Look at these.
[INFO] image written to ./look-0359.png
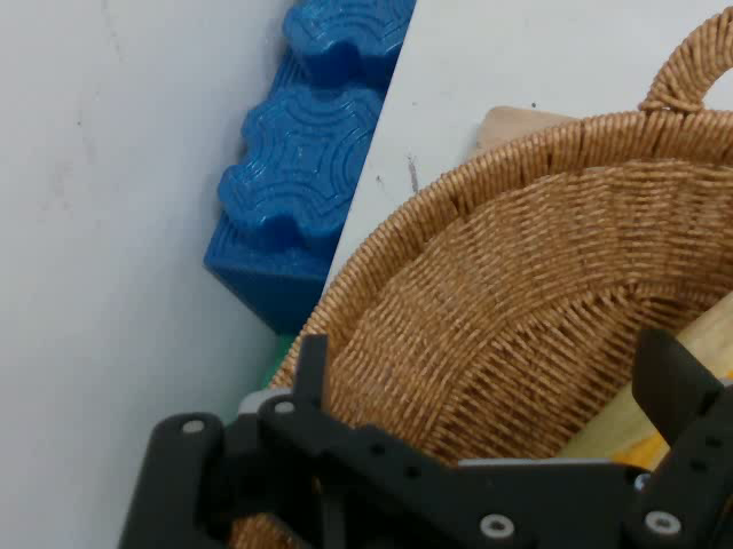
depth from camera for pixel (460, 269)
About 0.298 metres

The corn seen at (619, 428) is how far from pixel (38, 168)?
About 0.331 metres

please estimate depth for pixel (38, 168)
About 0.393 metres

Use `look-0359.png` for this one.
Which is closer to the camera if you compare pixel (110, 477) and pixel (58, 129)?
Pixel (58, 129)

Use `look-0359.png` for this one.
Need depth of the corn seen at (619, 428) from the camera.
About 0.239 metres

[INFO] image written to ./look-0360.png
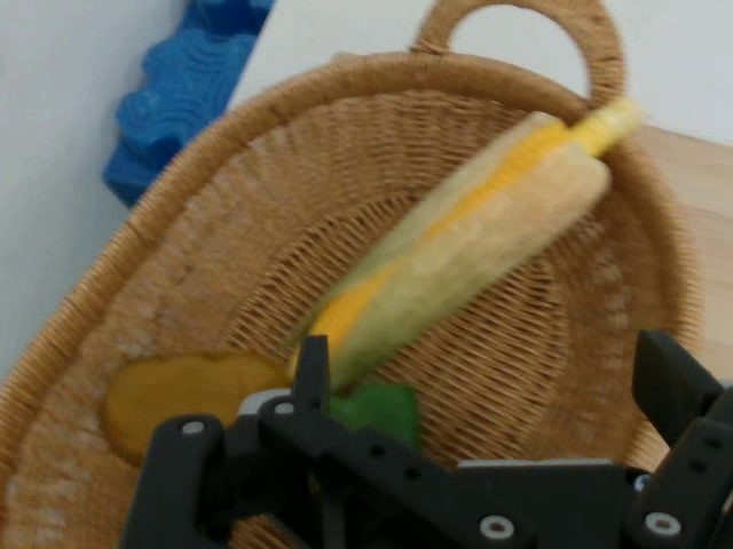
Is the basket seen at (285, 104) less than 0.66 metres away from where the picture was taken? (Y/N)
Y

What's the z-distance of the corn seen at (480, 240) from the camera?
About 0.313 metres

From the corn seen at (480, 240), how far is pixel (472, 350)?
About 0.074 metres

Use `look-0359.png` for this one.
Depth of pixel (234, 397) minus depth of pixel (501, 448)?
About 0.281 metres

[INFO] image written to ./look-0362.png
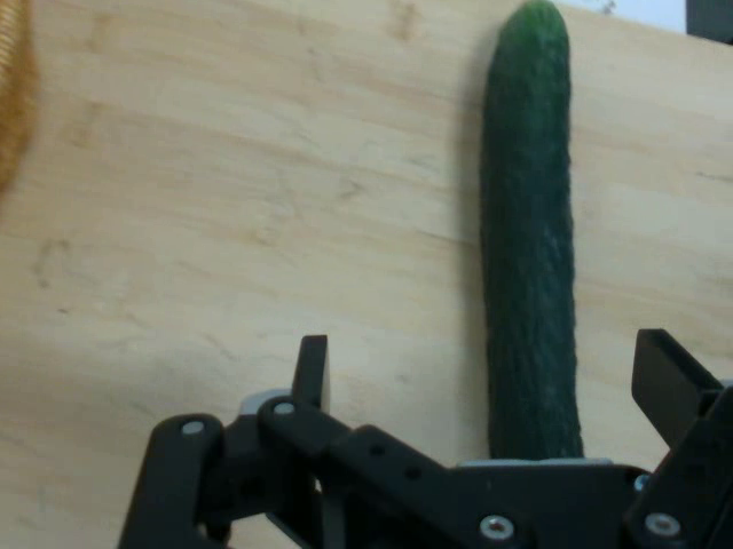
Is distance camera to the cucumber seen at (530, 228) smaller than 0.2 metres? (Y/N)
N

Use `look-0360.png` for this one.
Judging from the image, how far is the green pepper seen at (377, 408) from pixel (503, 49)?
About 0.288 metres

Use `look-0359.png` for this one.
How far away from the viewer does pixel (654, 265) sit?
About 0.308 metres

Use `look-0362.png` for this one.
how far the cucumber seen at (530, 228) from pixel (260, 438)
About 0.175 metres

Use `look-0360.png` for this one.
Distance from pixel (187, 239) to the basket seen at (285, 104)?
About 0.090 metres

